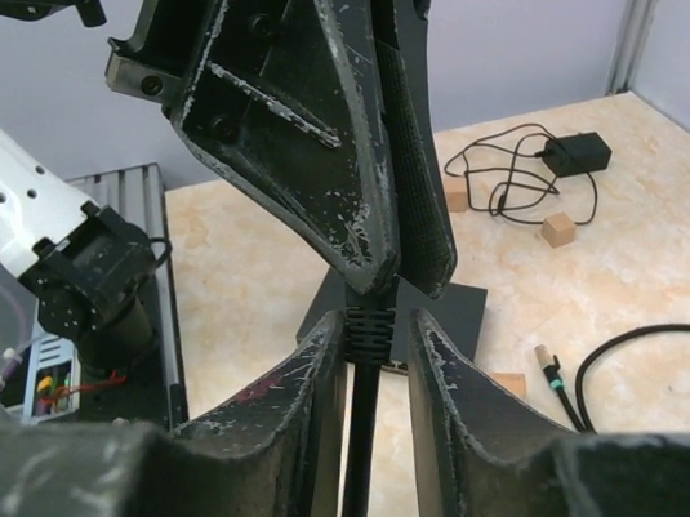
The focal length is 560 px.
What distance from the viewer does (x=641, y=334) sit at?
1.649ft

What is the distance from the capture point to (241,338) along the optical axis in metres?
0.544

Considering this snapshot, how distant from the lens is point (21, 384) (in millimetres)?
523

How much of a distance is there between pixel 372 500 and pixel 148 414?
0.660 ft

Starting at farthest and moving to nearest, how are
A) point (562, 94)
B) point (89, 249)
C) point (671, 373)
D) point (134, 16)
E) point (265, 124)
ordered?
point (562, 94) → point (134, 16) → point (671, 373) → point (89, 249) → point (265, 124)

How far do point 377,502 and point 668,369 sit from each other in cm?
28.4

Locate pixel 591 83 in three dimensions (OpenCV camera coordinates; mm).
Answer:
(404, -288, 874)

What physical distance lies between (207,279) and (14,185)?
224mm

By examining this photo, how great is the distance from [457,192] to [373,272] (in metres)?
0.531

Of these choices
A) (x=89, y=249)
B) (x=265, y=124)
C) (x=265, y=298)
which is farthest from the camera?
(x=265, y=298)

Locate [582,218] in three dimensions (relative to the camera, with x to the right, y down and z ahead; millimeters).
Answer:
(277, -47, 628)

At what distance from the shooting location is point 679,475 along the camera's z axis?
1.24 inches

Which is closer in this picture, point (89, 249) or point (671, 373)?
point (89, 249)

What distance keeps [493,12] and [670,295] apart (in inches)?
17.75

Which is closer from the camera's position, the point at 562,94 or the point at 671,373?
the point at 671,373

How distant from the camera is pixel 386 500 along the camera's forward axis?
42.0 cm

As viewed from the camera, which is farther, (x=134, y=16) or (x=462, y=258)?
(x=134, y=16)

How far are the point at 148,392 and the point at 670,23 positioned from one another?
32.55 inches

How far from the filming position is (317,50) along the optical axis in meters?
0.142

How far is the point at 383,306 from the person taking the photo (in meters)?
0.134

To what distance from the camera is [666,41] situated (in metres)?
0.773

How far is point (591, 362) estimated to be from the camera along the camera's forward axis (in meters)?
0.488

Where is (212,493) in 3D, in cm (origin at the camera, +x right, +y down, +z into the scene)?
(-0.9, 1.6, 3.9)
